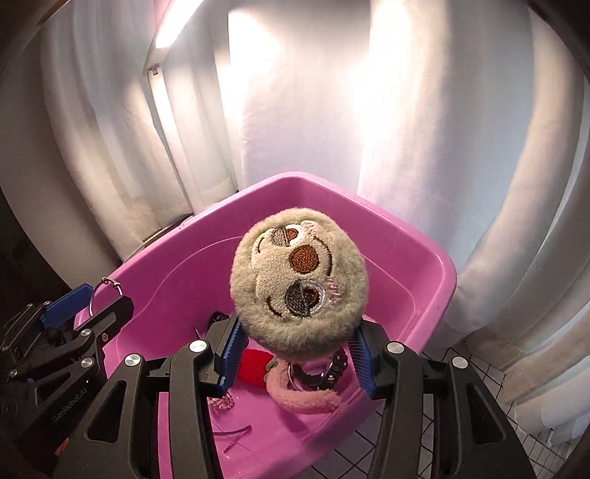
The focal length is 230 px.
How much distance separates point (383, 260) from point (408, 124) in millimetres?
147

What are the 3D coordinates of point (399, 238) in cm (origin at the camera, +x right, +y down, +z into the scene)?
(10.3, -1.3, 21.1)

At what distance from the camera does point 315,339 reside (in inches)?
3.22

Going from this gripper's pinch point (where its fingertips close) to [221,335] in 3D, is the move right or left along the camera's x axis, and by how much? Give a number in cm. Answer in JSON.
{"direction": "left", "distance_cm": 3.3}

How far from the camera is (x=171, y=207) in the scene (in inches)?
19.20

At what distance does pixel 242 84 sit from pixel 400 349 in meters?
0.308

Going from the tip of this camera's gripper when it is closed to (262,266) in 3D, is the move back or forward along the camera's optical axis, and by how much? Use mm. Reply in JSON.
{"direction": "back", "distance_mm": 33}

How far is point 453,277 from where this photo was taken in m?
0.160

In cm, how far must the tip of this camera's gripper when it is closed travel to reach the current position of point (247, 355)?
19.3

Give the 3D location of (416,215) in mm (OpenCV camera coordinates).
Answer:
(122, -36, 204)

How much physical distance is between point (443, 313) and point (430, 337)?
0.023 m

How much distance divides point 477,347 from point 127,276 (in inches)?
19.57

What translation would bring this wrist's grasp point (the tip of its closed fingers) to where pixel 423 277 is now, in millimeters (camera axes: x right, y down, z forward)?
(124, -11, 69)

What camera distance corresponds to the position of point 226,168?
538 millimetres

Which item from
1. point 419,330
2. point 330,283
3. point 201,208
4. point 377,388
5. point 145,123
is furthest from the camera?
point 201,208

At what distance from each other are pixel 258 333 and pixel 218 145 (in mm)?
522

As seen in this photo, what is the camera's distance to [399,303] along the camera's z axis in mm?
242

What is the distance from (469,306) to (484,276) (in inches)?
2.20

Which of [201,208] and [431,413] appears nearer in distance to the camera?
[431,413]

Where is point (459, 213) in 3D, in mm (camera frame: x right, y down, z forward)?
(159, -37, 177)

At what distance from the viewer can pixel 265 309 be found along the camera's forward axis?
0.089m

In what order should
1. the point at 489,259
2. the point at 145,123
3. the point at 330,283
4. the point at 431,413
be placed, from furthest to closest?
the point at 145,123 → the point at 431,413 → the point at 489,259 → the point at 330,283

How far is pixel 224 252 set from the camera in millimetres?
288

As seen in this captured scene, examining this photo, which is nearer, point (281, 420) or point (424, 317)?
point (424, 317)

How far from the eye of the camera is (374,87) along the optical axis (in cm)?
17.1

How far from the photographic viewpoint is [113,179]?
0.387 metres

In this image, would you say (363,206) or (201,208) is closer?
(363,206)
